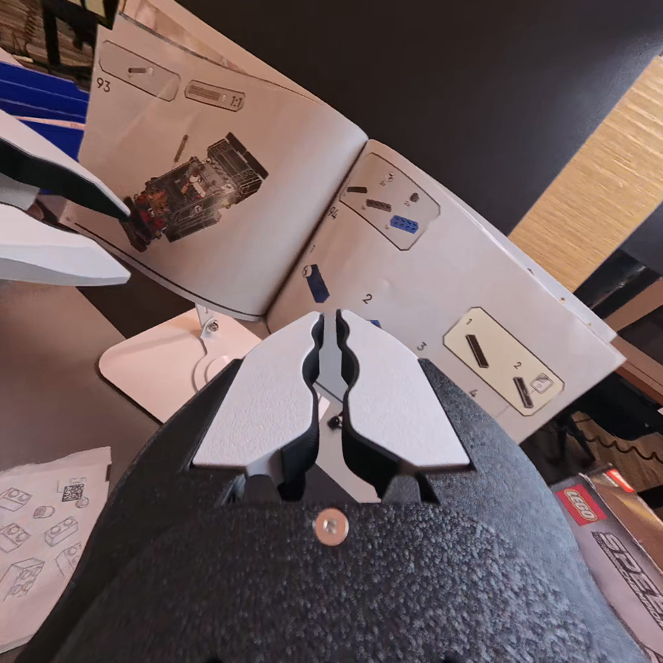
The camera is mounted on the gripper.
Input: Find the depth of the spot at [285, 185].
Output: 150 millimetres.
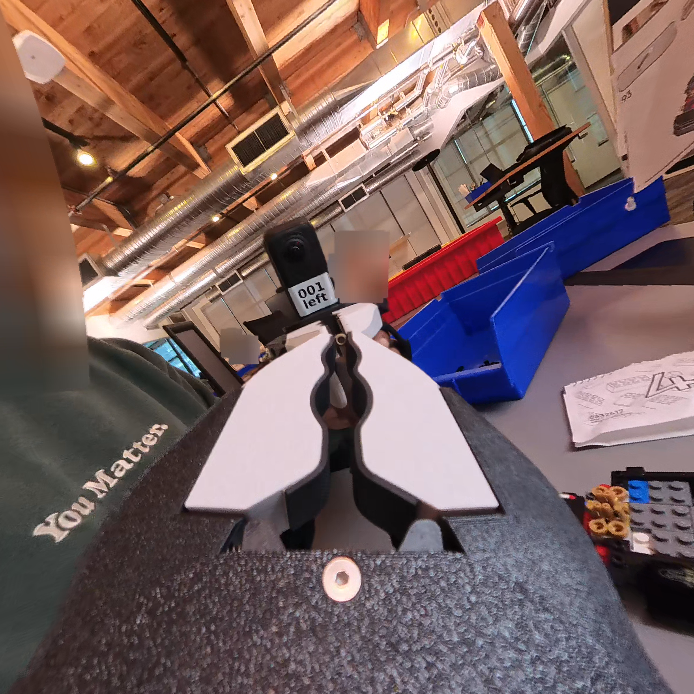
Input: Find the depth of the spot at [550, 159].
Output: 3009 millimetres.
